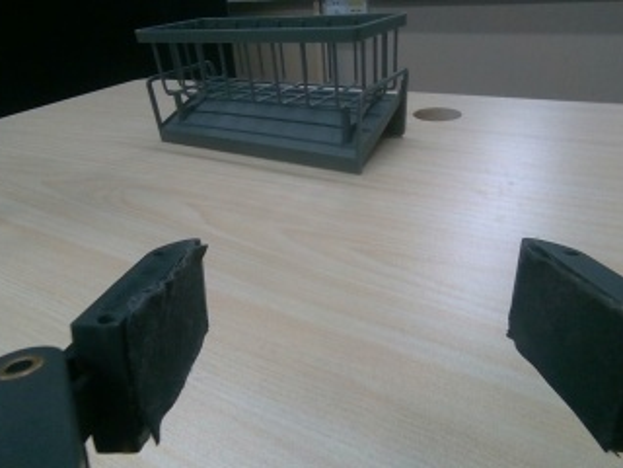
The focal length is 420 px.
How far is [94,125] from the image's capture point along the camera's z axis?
50.4 centimetres

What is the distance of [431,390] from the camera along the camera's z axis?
167 millimetres

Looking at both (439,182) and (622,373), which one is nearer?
(622,373)

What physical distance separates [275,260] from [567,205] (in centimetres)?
19.6

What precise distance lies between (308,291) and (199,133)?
9.80 inches

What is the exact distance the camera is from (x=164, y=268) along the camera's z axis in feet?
0.266

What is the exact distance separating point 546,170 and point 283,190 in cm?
20.3

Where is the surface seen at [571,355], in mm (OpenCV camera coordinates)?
(50, 23, 79)

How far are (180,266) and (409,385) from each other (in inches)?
4.80

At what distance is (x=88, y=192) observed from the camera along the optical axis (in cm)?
34.8

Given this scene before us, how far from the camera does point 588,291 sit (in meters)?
0.074

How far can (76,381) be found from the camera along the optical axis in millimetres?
64

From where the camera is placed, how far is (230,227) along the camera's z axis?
28.5 cm

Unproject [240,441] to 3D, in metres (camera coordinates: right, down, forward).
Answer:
(-0.026, 0.076, 0.155)

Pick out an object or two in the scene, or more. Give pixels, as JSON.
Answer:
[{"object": "basket", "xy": [283, 88]}]

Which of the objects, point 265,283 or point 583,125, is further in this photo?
point 583,125

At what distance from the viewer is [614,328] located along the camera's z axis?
0.069m

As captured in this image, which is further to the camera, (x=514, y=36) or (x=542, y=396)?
(x=514, y=36)
